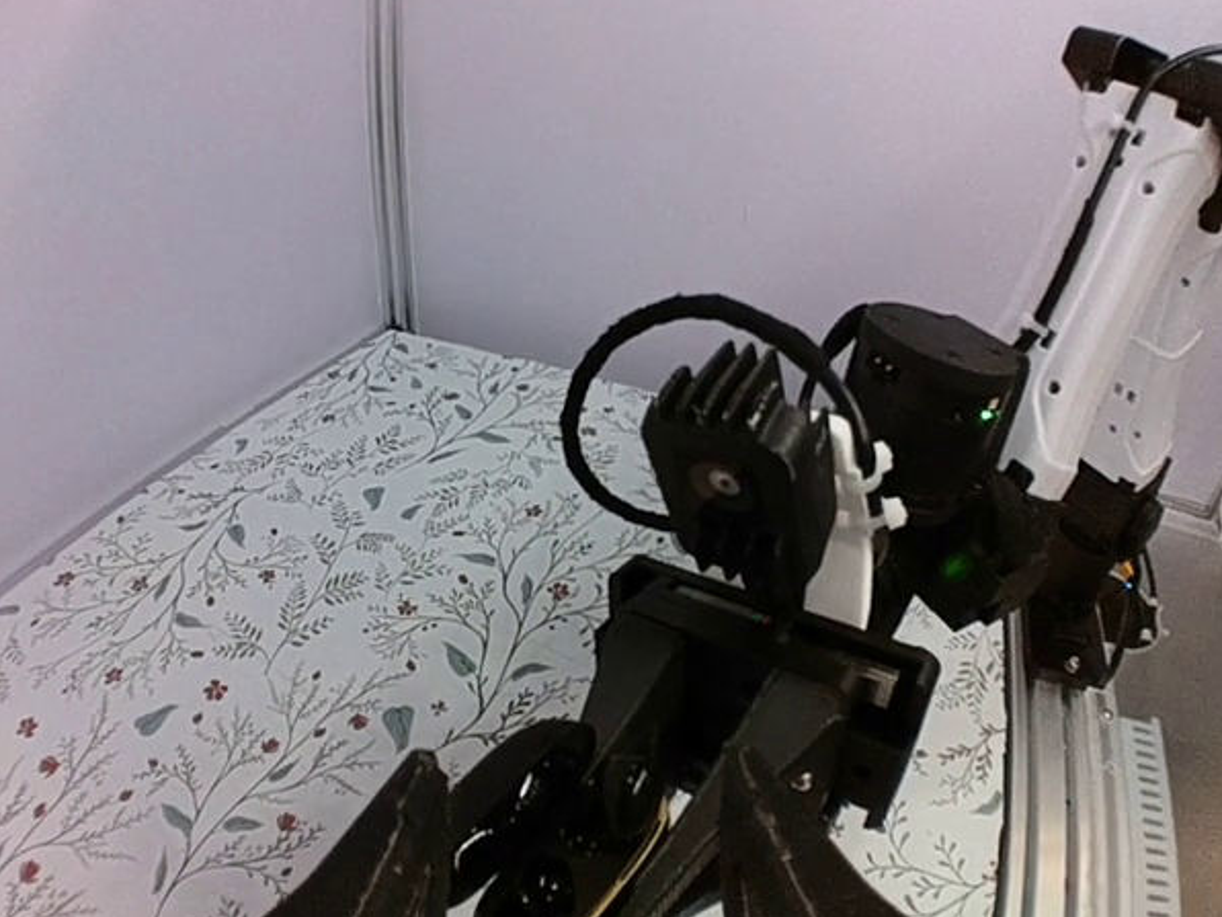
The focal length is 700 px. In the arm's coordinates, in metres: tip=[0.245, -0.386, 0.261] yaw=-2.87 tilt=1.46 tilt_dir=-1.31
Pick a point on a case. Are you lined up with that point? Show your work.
Case: pixel (532, 846)
Spot straight below the gripper: (568, 906)
Error right in the picture ≈ -0.008 m
Error up in the picture ≈ 0.014 m
Picture right, in the arm's axes = (cos(yaw), sin(yaw)) = (cos(-2.87), sin(-2.87)) = (-0.963, -0.268)
Picture up, in the arm's axes = (-sin(yaw), cos(yaw)) = (0.268, -0.963)
Move = error right × picture right + error up × picture up = -0.008 × (-0.963, -0.268) + 0.014 × (0.268, -0.963) = (0.011, -0.011) m
Goal = tip + move = (0.245, -0.386) + (0.011, -0.011) = (0.256, -0.397) m
Distance to move = √(0.011² + (-0.011)²) = 0.016 m
Lined up (within 0.02 m)? 0.016 < 0.02, so yes
